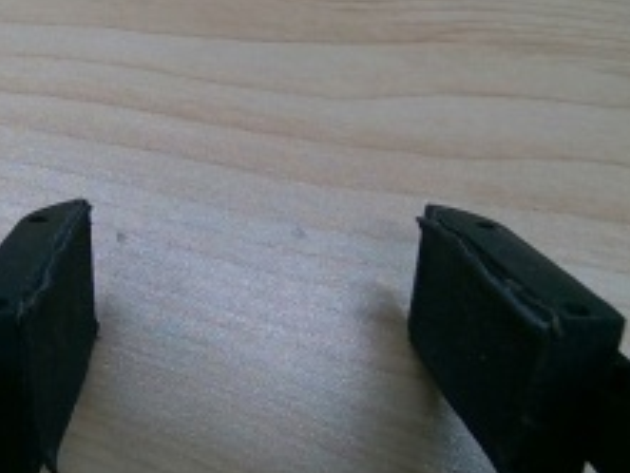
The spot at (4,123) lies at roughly 12.0 centimetres from the camera.
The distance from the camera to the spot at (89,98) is 12.6 centimetres.
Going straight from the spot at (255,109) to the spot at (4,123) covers 5.3 centimetres.
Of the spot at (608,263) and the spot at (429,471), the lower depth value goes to the spot at (429,471).
